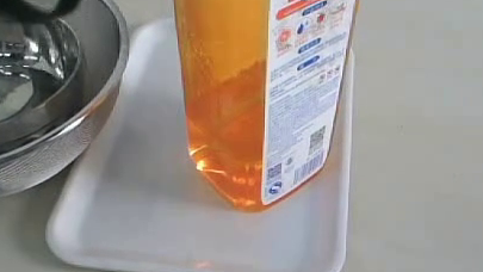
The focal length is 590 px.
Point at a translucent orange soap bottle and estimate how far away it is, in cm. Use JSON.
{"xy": [262, 49], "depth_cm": 29.3}
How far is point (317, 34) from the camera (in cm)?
31.4
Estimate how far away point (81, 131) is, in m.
0.367
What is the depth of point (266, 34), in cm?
28.6
